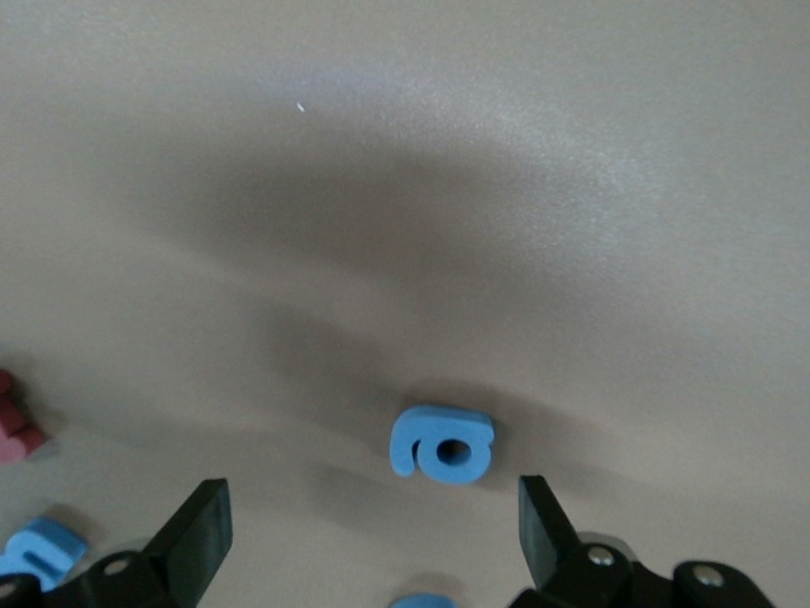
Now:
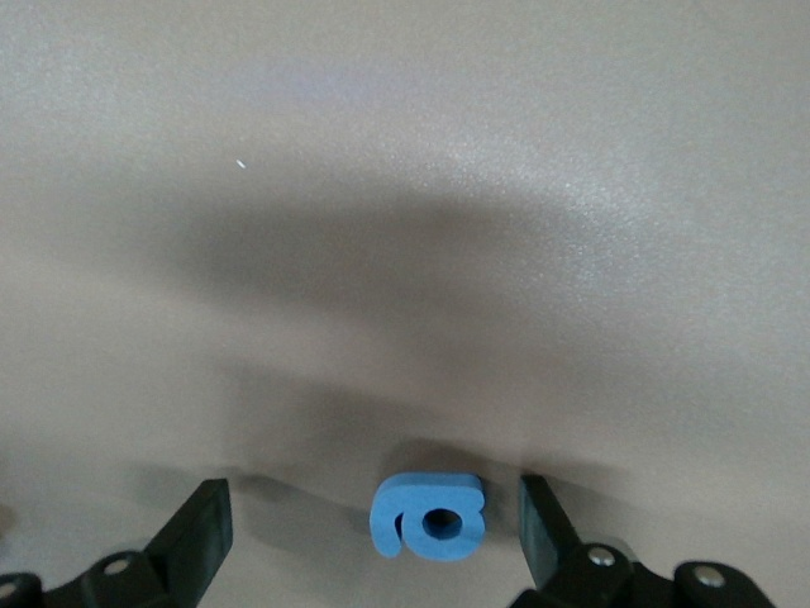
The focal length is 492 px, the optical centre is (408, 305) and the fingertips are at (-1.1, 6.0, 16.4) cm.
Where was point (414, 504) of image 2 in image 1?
[431, 433]
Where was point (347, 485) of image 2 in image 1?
[368, 413]
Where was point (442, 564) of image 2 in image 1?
[450, 486]
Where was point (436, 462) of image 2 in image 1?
[451, 398]
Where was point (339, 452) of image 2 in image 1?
[357, 385]
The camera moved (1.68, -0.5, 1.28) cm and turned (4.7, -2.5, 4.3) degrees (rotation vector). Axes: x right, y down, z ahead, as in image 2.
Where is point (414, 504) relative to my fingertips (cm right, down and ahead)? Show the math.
Match in image 1: (431, 433)
Lens distortion: small
Without the rotation = (431, 433) rotated by (-4.7, 2.5, -4.3) degrees = (465, 475)
Disparity in x = 465 - 414 = 51 px
Pixels from centre = 465 - 408 = 57 px
Depth = (focal length × move right - pixels from centre × move ahead) / disparity = (492 × 1.68 - 57 × 1.28) / 51 = (826.56 - 72.96) / 51 = 753.6 / 51 = 14.8 cm
Right of the camera = (x - centre x) × depth / focal length = (414 - 408) × 14.8 / 492 = 0.2 cm
Down from the camera = (y - centre y) × depth / focal length = (504 - 305) × 14.8 / 492 = 6.0 cm
Offset = (right, down, depth) - fingertips = (0.2, 6.0, 14.8) - (-1.1, 6.0, 16.4) = (1.3, 0.0, -1.6) cm
If I closed now, would that point be between the fingertips? yes
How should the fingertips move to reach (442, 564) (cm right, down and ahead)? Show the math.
Match in image 1: (450, 486)
Lens distortion: small
Without the rotation = (450, 486) rotated by (-4.7, 2.5, -4.3) degrees = (489, 530)
Disparity in x = 489 - 442 = 47 px
Pixels from centre = 489 - 408 = 81 px
Depth = (focal length × move right - pixels from centre × move ahead) / disparity = (492 × 1.68 - 81 × 1.28) / 47 = (826.56 - 103.68) / 47 = 722.88 / 47 = 15.4 cm
Right of the camera = (x - centre x) × depth / focal length = (442 - 408) × 15.4 / 492 = 1.1 cm
Down from the camera = (y - centre y) × depth / focal length = (564 - 305) × 15.4 / 492 = 8.1 cm
Offset = (right, down, depth) - fingertips = (1.1, 8.1, 15.4) - (-1.1, 6.0, 16.4) = (2.2, 2.1, -1.0) cm
If I closed now, would that point be between the fingertips? no
